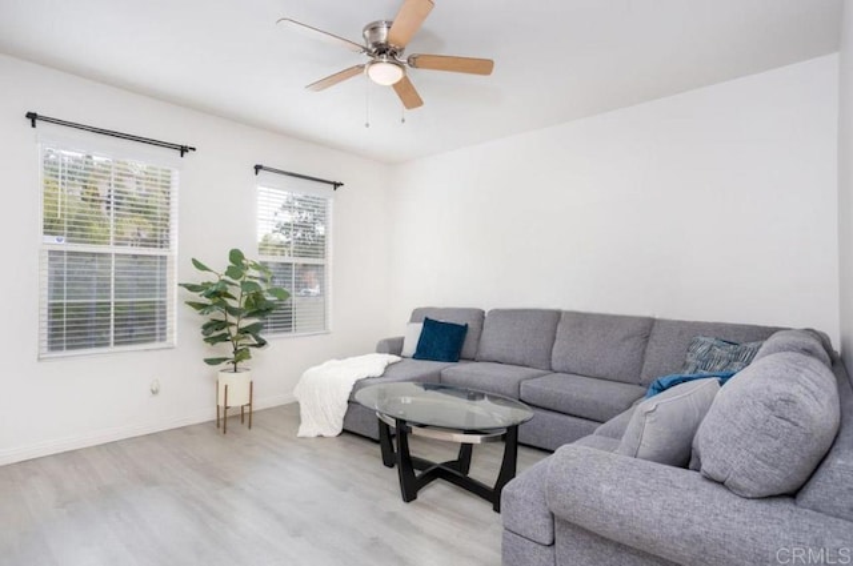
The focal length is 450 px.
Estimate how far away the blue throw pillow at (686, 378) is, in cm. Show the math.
Opposite edges: (647, 387), (736, 373)
Physical size: about 37.1 cm
Size in pixels = sqrt((736 - 647)^2 + (387 - 373)^2) = 90 px
Depth = focal length * physical size / size in pixels = 450 * 37.1 / 90 = 185.5 cm
